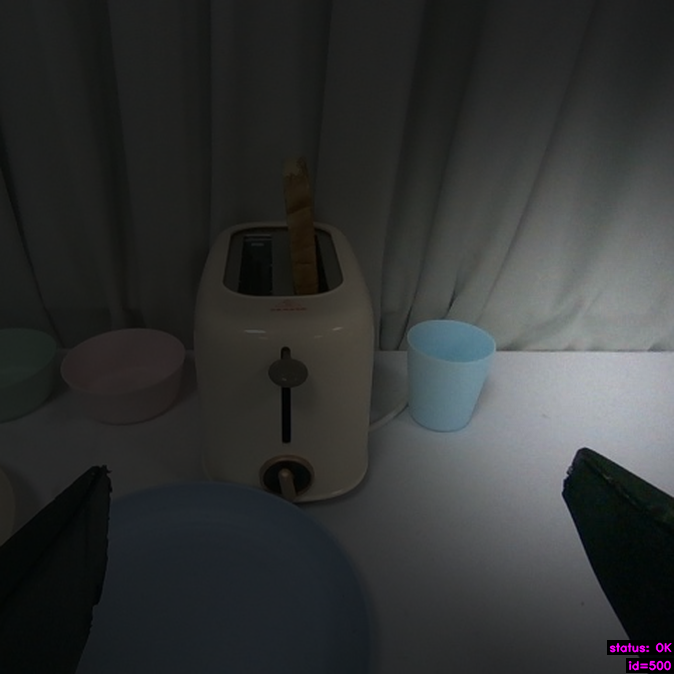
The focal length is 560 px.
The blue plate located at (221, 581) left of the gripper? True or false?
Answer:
true
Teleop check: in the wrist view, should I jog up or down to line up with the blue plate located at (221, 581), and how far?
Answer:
Looks like 253 millimeters down.
